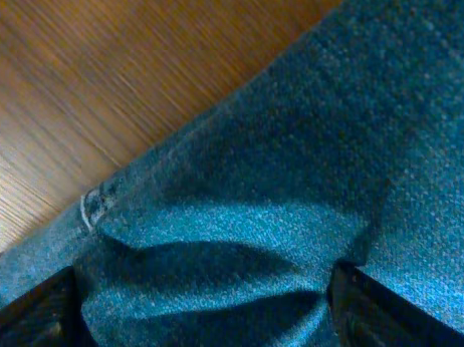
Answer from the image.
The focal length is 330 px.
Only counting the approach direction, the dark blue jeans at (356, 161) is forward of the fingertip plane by 0.8 inches.
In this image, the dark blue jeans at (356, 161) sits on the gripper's right.
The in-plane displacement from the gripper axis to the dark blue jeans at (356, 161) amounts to 1.8 inches right and 1.2 inches up.
